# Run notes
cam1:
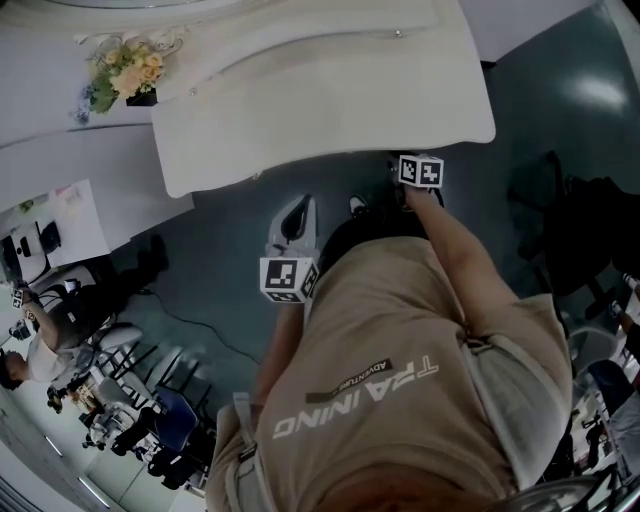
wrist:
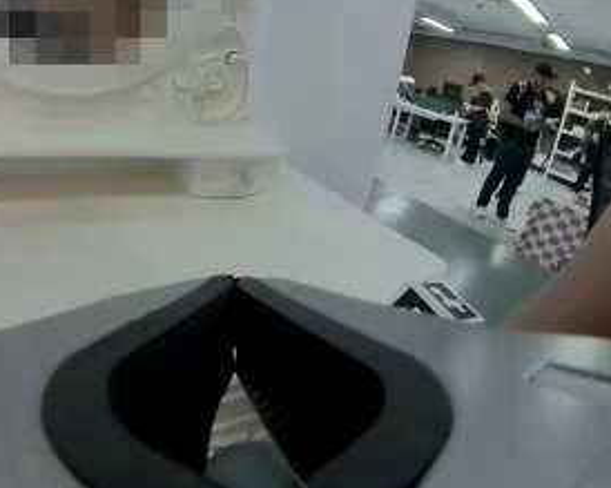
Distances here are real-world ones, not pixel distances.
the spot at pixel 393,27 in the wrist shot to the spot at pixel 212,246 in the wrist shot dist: 833 mm
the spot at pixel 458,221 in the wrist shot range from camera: 3253 mm
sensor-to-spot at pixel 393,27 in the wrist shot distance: 848 mm
